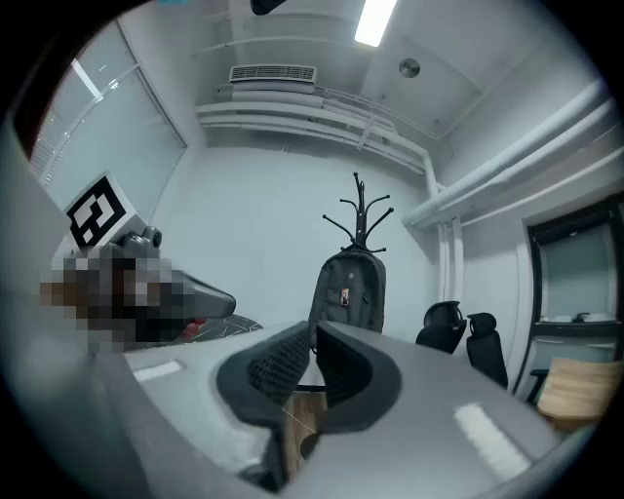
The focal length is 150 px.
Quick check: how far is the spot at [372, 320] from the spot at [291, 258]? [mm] They're about 987 mm apart.
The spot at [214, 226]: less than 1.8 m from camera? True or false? True.
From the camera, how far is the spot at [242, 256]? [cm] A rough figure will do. It's about 131 cm away.
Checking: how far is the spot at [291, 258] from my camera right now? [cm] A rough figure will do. 136 cm from the camera.
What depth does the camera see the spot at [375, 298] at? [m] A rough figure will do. Somewhere near 0.50 m.
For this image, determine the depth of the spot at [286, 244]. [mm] That's 1383 mm.
